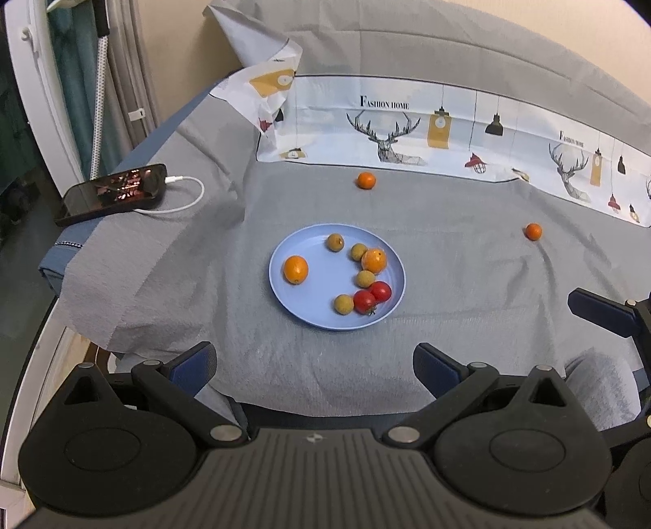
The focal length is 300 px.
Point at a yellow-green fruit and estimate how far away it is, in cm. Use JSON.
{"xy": [344, 305], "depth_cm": 39.5}
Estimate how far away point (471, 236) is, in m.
0.517
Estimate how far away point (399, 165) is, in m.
0.665
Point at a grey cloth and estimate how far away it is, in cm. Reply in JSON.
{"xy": [152, 287], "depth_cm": 27.4}
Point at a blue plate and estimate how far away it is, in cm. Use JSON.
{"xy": [333, 270], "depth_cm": 45.0}
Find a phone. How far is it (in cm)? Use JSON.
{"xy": [129, 190], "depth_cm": 30.4}
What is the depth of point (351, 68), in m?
0.611
